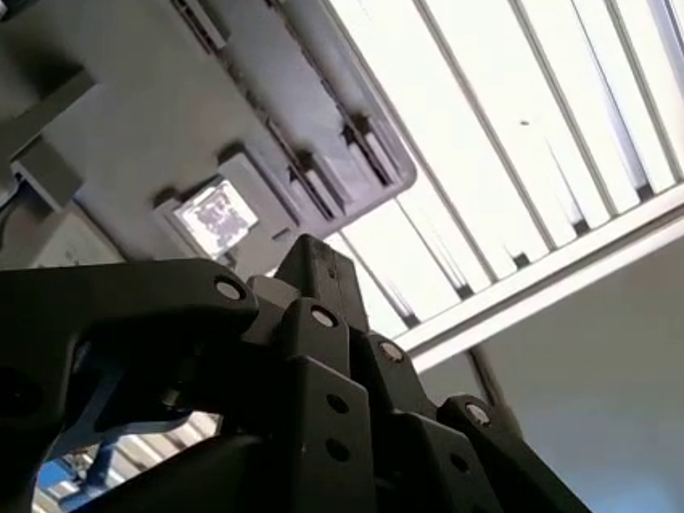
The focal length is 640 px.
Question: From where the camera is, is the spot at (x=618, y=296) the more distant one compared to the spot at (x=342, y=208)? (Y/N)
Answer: Y

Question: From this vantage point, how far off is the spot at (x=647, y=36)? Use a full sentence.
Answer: The range from the camera to the spot at (x=647, y=36) is 34.6 cm.

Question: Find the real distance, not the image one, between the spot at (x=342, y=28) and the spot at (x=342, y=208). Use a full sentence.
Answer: The 3D distance between the spot at (x=342, y=28) and the spot at (x=342, y=208) comes to 9.4 cm.

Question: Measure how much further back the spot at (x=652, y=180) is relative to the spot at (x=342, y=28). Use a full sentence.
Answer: Subtracting the depth of the spot at (x=342, y=28) from that of the spot at (x=652, y=180) gives 5.5 cm.

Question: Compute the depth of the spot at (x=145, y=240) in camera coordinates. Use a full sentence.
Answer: Along the camera's viewing axis, the spot at (x=145, y=240) is 37.1 cm out.

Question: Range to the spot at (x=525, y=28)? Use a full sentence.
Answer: Looking through the camera, the spot at (x=525, y=28) is about 33.9 cm away.

